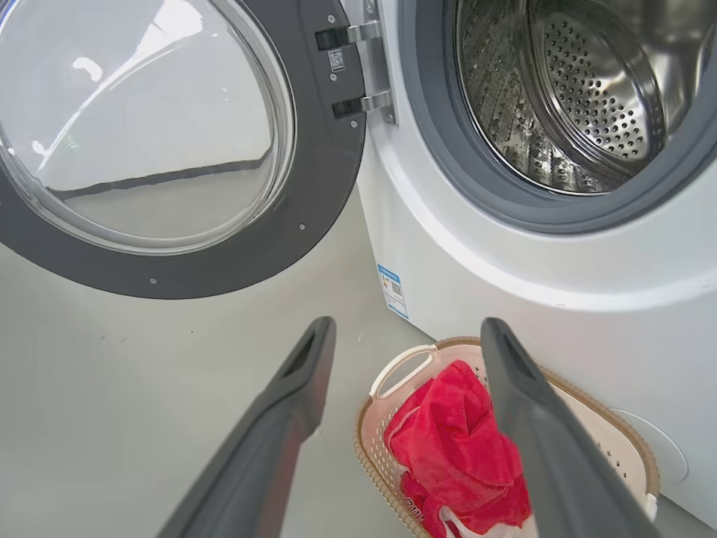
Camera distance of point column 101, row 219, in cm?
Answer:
Looks like 45.5 cm.
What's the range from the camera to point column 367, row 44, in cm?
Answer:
The depth is 45.1 cm.
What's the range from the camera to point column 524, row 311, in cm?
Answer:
Approximately 44.1 cm.
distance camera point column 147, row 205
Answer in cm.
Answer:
Somewhere near 46.1 cm.
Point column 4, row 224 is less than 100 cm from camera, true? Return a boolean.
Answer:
true
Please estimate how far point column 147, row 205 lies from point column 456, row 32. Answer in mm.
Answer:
Estimated: 439 mm.
